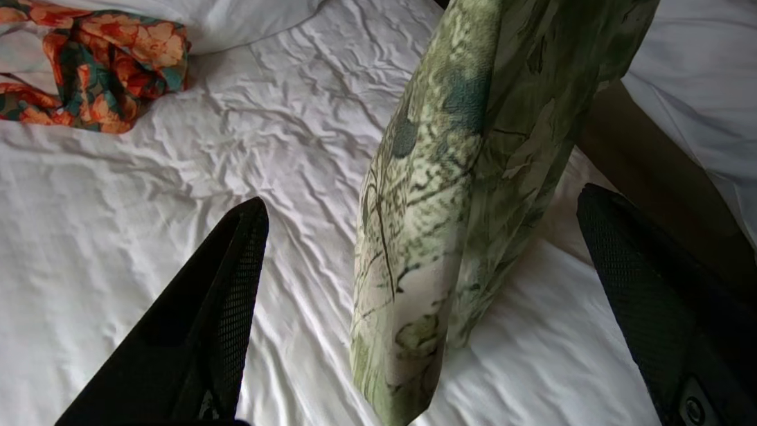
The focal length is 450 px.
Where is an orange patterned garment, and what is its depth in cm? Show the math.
Pixel: (116, 51)
Edges: (52, 124), (67, 8)
Apparent size = sqrt((67 - 52)^2 + (124 - 8)^2) = 117 px
Real size ≈ 21.2 cm
Distance from the camera = focal length * real size / apparent size = 450 * 21.2 / 117 = 81.5 cm
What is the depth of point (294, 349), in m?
0.65
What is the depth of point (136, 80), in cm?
80.4
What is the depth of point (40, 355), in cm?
61.0
